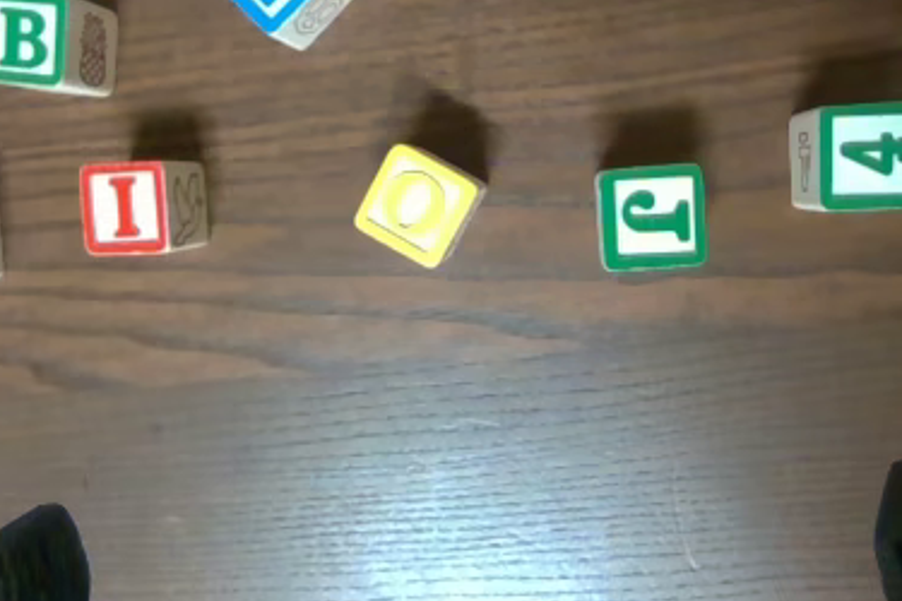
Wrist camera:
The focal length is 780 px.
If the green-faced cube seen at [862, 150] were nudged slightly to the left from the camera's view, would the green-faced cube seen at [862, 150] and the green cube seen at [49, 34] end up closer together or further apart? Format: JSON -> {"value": "closer together"}
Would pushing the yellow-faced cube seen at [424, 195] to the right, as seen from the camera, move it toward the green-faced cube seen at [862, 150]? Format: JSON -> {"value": "yes"}
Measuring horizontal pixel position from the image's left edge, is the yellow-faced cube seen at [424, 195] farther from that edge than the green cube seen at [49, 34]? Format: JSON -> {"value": "yes"}
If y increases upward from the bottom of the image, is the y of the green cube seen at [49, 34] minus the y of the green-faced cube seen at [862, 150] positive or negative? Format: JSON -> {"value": "positive"}
